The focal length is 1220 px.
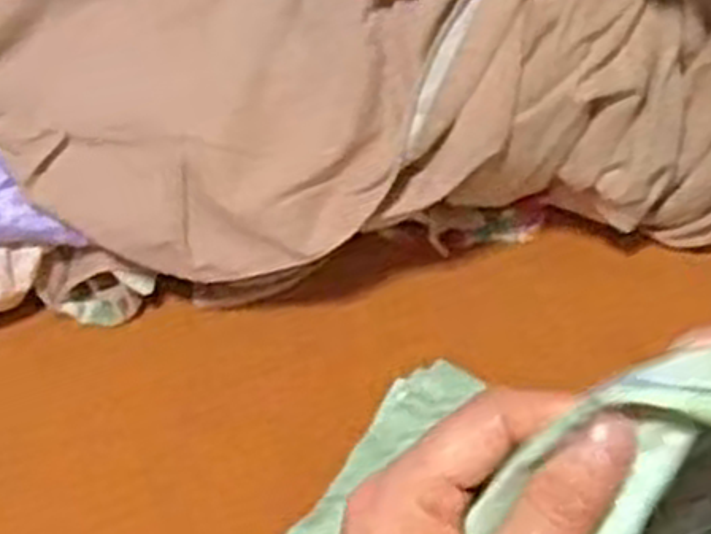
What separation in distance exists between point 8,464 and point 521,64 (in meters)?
0.51

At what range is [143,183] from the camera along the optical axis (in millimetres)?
960

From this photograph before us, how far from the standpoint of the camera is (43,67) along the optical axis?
959 mm

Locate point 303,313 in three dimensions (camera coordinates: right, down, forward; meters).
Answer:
(-0.044, 0.039, 1.054)

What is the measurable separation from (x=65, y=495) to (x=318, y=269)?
0.28m

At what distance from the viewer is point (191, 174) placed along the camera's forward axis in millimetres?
954

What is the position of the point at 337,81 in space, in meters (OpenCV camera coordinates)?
(-0.014, -0.146, 0.958)

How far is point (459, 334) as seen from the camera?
3.399 feet

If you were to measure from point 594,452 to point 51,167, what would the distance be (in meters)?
0.74

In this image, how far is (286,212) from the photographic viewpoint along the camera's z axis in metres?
0.97

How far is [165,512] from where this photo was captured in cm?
96.5

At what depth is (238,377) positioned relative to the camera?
102.3 centimetres

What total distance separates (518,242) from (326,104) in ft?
0.73

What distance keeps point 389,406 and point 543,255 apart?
18.8 centimetres

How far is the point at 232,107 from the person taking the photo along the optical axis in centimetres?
95.4

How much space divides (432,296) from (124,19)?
346 mm

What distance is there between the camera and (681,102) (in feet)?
3.04

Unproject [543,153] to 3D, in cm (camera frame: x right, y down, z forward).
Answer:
(14.3, -8.6, 92.8)
